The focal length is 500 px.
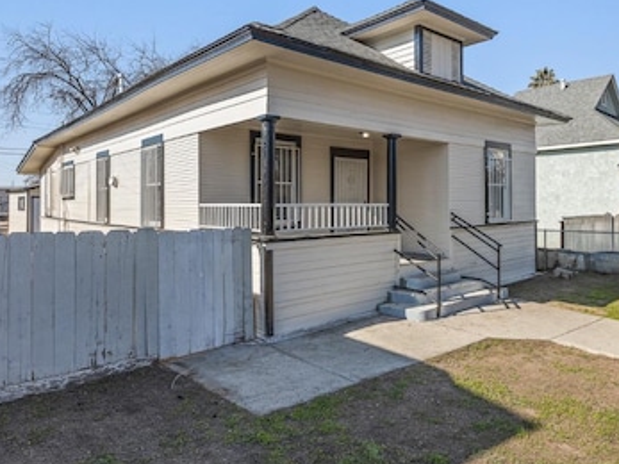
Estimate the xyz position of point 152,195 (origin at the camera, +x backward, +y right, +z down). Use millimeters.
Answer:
(-11453, -3459, -866)

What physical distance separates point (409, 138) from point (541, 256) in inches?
264

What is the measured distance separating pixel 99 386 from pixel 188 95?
19.4 feet

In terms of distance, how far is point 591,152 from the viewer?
19427mm

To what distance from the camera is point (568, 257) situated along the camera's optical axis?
14.1 metres

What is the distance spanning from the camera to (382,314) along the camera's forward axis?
9.12 meters

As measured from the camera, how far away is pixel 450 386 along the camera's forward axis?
18.4 ft

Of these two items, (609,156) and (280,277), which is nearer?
(280,277)

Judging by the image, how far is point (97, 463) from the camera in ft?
13.7

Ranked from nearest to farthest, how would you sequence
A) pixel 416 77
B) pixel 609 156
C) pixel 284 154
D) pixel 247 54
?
pixel 247 54 → pixel 416 77 → pixel 284 154 → pixel 609 156

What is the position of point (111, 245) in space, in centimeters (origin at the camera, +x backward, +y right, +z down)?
(-620, -233, 13)

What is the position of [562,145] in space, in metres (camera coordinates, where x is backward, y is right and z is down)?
(-19.99, 10.71, -3.68)

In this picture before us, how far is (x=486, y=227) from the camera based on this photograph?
11711 mm

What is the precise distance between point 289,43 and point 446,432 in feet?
17.5

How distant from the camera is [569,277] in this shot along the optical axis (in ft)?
42.0

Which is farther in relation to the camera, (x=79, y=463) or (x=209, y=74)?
(x=209, y=74)

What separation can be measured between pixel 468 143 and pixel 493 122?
128 centimetres

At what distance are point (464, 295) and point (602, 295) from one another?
3.49 metres

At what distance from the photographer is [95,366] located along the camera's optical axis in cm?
612

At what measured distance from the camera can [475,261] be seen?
11.5m

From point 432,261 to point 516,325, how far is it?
2461mm

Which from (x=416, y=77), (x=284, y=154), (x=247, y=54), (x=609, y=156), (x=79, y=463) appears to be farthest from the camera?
(x=609, y=156)

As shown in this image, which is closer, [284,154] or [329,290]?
[329,290]
